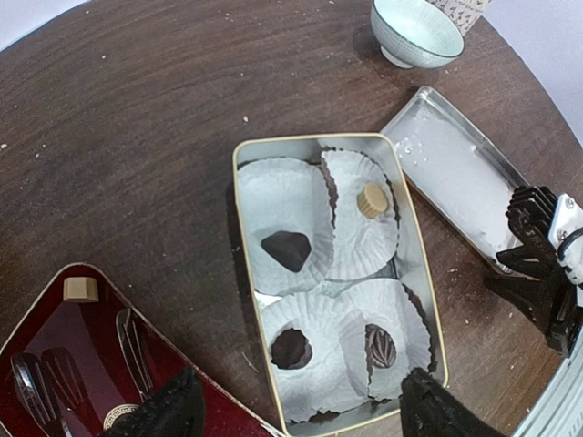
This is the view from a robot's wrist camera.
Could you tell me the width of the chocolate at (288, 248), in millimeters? Just about 28 mm.
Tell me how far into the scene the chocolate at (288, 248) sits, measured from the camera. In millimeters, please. 207 mm from the camera.
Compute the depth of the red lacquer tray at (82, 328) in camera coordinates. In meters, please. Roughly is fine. About 0.18 m.
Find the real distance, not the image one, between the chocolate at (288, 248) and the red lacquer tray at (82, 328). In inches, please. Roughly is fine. ~7 in
